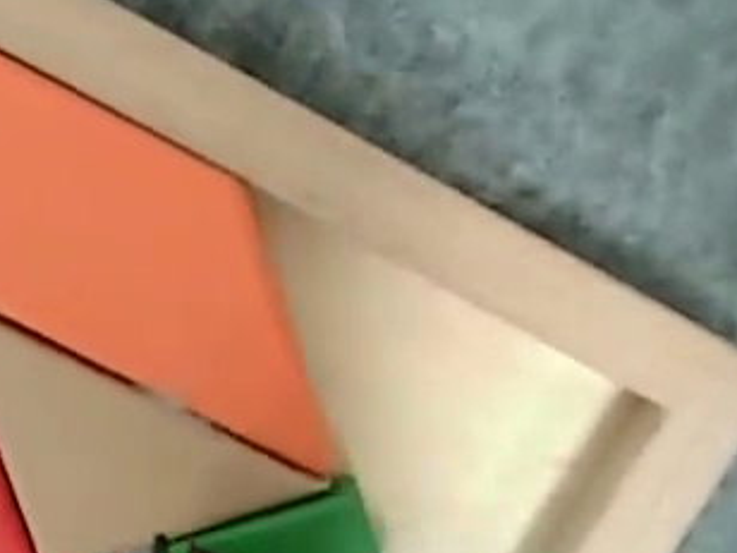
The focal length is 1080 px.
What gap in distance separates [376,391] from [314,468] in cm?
1.2

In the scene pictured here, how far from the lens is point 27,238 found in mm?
113

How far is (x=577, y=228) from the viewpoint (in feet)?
0.384

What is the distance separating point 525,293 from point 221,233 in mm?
33

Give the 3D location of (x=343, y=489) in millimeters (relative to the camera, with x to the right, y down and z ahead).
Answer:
(-3, 24, 121)

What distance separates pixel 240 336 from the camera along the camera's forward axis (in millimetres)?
117

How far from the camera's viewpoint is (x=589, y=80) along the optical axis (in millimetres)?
114

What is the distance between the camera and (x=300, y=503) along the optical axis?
12.0 cm

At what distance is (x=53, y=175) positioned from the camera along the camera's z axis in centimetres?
11.1

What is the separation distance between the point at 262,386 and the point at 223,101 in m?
0.031

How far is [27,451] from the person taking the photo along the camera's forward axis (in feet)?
0.387

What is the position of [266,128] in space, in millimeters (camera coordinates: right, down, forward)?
(-10, -15, 111)

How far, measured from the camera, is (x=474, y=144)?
114mm

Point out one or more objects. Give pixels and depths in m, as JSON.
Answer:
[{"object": "tray", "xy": [690, 432], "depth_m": 0.122}]

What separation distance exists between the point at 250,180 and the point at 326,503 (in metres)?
0.037
